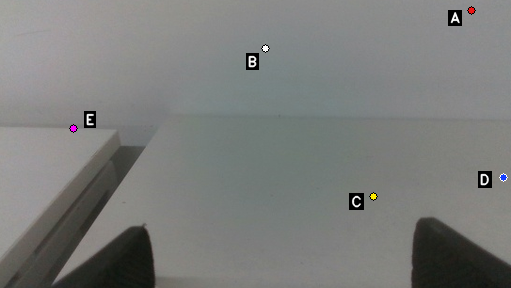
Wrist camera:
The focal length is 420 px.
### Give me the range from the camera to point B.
603 millimeters.

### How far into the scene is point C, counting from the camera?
457 millimeters.

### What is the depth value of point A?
545 millimeters.

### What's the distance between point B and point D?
344 millimeters.

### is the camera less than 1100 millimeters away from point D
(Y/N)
Y.

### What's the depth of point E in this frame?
705 millimeters.

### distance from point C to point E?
495 millimeters.

